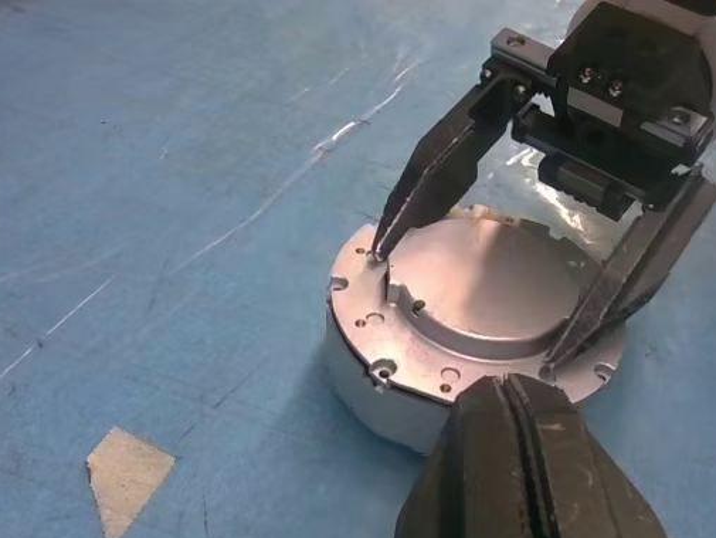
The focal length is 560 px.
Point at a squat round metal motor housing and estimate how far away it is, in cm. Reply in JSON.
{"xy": [474, 297], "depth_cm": 15.9}
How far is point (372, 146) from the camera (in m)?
0.286
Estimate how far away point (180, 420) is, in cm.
17.1
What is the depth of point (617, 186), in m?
0.183
